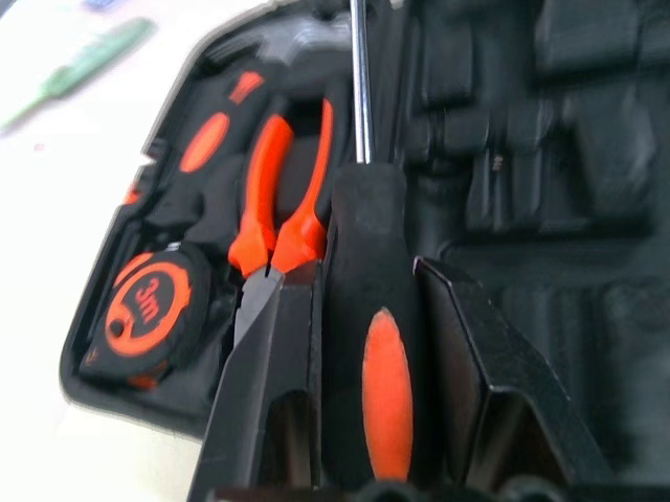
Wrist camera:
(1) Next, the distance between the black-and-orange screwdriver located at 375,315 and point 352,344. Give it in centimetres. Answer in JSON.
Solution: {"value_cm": 0.7}
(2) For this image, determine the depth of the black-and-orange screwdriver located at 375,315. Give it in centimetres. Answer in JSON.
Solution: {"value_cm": 7.8}
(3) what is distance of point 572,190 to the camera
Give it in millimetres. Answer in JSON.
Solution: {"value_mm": 126}
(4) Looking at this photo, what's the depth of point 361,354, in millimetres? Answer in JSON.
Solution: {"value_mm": 73}
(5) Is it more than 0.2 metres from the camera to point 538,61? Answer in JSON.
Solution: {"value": false}
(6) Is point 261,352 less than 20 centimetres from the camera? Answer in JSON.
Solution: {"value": true}
